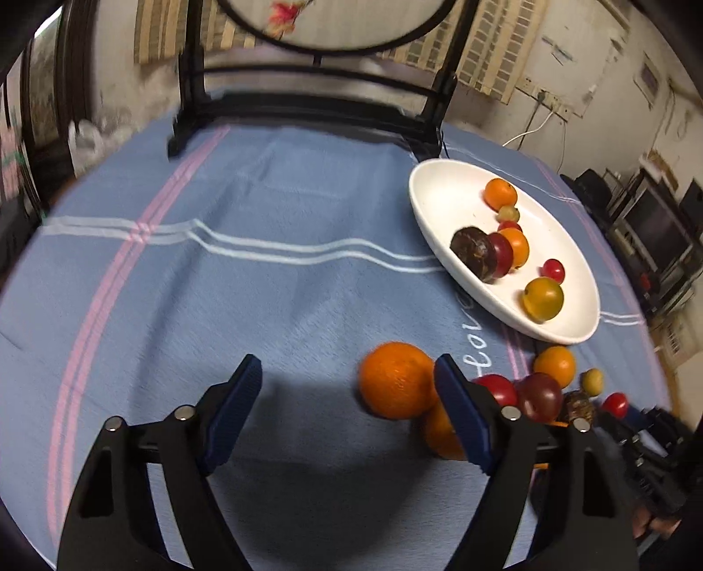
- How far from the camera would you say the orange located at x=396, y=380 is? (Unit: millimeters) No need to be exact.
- 124 mm
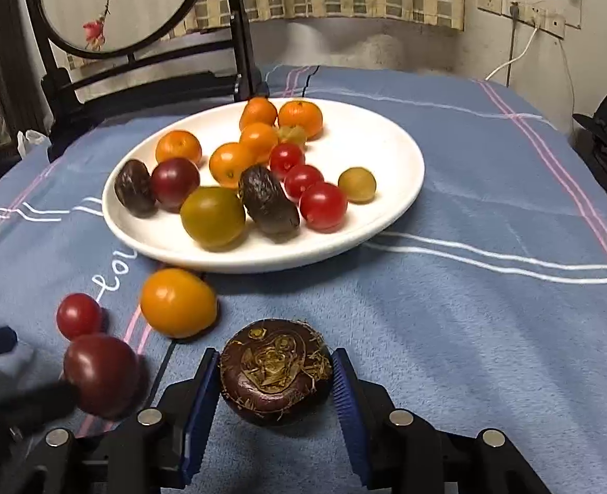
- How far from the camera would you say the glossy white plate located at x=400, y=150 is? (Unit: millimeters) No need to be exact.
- 252 mm
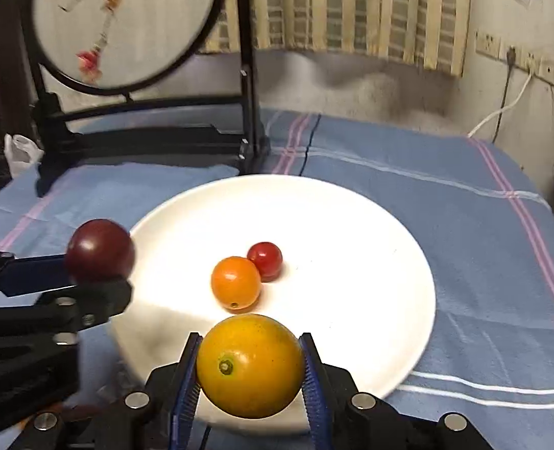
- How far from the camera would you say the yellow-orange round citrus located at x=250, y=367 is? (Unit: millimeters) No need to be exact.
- 82 mm
